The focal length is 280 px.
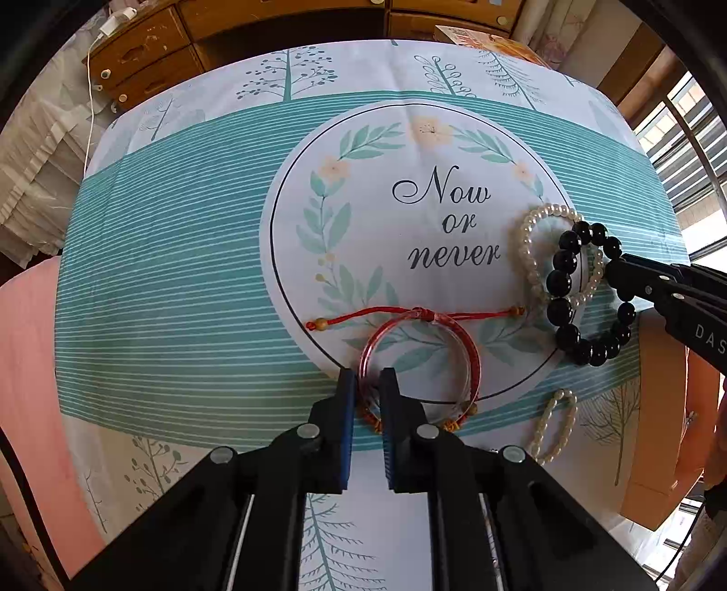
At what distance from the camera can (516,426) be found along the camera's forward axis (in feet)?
0.406

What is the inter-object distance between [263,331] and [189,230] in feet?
0.271

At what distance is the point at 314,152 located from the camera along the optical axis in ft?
0.495

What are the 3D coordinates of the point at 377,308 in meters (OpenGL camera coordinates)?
(0.007, 0.000, -0.135)

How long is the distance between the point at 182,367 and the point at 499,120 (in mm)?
271

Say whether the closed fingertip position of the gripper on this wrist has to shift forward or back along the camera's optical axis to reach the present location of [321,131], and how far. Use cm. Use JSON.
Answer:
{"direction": "forward", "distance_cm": 2.4}

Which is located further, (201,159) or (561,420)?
(201,159)

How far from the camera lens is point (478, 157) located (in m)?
0.151

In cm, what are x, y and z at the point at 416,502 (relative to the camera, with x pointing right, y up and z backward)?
(2.8, -10.1, -11.8)

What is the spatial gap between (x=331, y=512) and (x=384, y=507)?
27mm

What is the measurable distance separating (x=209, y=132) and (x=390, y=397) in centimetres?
21.5

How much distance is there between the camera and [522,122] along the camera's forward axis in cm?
15.9

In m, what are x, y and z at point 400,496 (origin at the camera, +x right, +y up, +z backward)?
(0.020, -0.096, -0.119)

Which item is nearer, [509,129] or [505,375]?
[505,375]

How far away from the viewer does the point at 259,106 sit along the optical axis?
161mm

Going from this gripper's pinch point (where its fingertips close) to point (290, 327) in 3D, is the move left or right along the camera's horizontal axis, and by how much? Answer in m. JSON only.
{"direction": "left", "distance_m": 0.035}

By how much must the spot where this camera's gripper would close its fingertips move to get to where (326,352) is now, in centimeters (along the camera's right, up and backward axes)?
(-1.7, 1.4, -0.1)

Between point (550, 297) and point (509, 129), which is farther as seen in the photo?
point (509, 129)

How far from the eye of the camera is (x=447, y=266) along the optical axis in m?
0.138

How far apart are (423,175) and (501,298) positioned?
0.083 meters

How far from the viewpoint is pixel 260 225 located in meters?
0.142

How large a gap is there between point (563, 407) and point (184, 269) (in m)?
0.236

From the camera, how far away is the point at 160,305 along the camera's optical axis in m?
0.135

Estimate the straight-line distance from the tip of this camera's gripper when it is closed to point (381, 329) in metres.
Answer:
0.027

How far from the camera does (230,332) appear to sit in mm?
133
